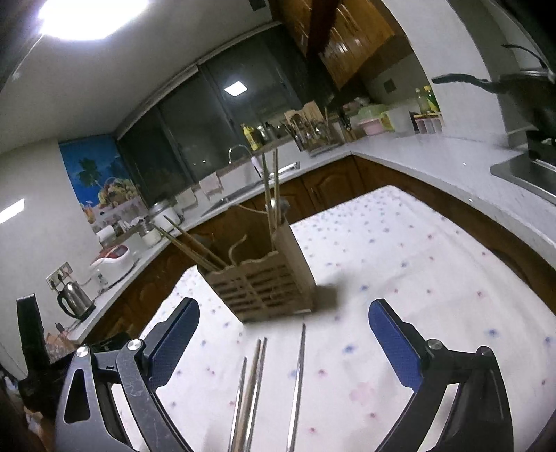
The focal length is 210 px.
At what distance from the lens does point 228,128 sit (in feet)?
6.006

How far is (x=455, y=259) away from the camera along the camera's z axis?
0.236m

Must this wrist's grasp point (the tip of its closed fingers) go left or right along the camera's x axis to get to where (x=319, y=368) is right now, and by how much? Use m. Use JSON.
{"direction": "right", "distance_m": 0.043}

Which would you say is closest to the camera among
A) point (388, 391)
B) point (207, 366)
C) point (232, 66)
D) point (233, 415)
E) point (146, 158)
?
point (388, 391)

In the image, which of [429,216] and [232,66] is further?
[232,66]

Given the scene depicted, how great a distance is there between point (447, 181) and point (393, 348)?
41.8cm

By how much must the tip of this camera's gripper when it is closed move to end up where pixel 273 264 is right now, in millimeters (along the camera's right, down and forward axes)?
(-13, -4, 152)

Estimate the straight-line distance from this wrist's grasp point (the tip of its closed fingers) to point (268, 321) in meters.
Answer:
0.231

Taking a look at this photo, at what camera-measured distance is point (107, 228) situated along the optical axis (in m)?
1.421

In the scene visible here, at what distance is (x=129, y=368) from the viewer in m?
0.050

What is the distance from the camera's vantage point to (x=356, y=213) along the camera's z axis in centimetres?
53.0

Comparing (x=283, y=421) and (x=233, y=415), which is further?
(x=233, y=415)

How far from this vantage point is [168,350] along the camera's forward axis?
7.2 centimetres

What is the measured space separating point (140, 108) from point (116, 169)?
75.3cm

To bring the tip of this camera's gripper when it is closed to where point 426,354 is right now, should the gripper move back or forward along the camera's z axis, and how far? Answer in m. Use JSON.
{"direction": "back", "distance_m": 0.072}

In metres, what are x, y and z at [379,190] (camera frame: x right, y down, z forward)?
(0.288, -0.144, 0.581)

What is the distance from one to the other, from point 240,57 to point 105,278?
2.205 metres

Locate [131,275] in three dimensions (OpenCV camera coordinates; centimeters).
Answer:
(-90.0, 22.0, 103.2)

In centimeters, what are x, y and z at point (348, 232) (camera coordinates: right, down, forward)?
(14.7, -1.5, 46.8)

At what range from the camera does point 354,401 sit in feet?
0.529

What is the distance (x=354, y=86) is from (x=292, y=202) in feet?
4.338

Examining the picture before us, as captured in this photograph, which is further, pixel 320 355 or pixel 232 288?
pixel 232 288

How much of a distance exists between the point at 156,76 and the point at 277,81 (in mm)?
1216

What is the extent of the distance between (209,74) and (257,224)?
2.158m

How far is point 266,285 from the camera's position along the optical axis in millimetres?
304

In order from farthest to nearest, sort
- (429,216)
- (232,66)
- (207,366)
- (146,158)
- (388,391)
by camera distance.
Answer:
1. (146,158)
2. (232,66)
3. (429,216)
4. (207,366)
5. (388,391)

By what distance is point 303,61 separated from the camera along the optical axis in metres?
1.488
